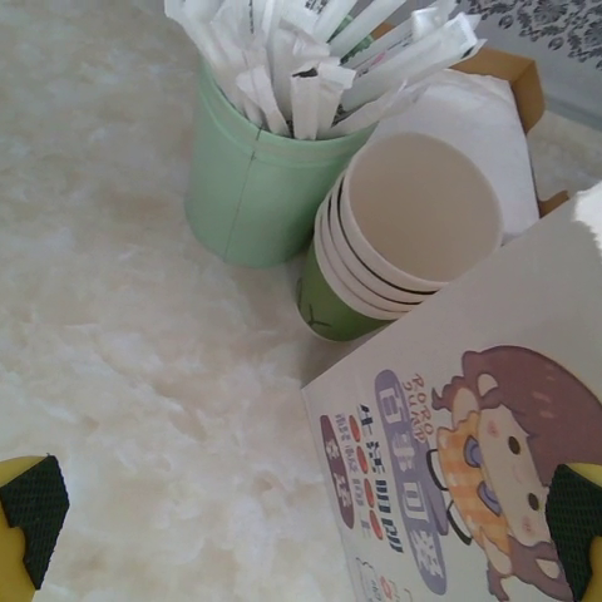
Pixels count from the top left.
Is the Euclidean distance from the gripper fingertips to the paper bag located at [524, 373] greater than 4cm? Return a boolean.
True

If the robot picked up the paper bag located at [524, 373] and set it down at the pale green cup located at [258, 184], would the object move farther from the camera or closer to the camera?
Farther

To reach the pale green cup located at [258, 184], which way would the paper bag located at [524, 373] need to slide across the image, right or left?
Left

